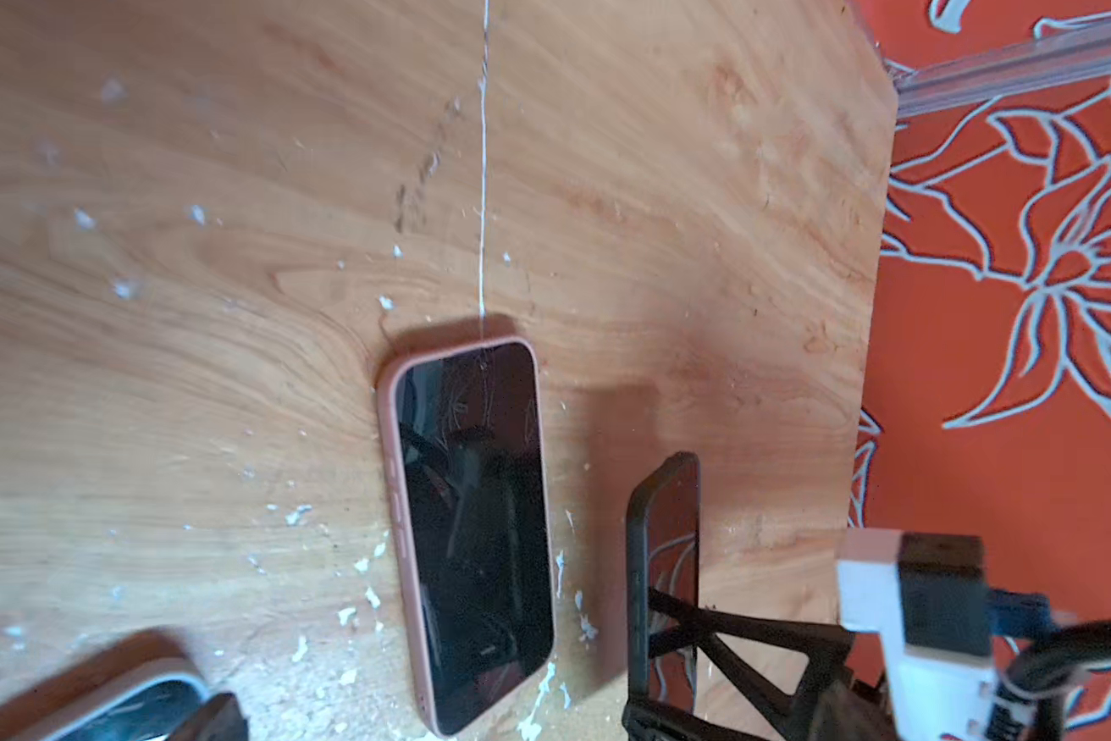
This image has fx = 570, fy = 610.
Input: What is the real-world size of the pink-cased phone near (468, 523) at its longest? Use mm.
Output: about 153mm
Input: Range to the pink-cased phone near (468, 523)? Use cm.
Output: about 23.1cm
